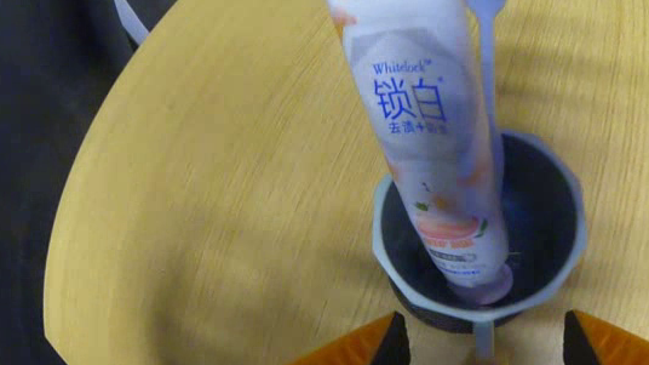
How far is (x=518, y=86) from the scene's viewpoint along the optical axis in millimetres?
218

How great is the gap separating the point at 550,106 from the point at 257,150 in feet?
0.680

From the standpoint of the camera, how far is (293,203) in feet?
0.846

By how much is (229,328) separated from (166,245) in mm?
94

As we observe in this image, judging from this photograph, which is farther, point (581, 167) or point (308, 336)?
point (308, 336)

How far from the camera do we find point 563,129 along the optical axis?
197mm

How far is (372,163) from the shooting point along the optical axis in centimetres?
24.4

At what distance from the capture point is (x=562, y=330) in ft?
0.532

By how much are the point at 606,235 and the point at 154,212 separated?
336mm

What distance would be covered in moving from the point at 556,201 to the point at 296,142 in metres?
0.189

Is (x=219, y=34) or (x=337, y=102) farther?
(x=219, y=34)

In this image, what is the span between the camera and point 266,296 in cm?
24.4

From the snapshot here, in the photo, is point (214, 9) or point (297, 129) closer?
point (297, 129)

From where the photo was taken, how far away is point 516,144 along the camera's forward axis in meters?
0.124

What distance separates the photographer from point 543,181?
0.409 feet

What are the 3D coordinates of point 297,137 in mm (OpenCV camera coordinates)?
(-20, -35, 275)

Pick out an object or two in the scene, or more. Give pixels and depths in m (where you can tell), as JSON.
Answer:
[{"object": "pale blue cup", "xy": [397, 260], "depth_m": 0.133}, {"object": "white toothpaste tube", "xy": [418, 83]}]

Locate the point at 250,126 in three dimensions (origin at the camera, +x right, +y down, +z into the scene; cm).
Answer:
(-6.0, -4.7, 29.8)
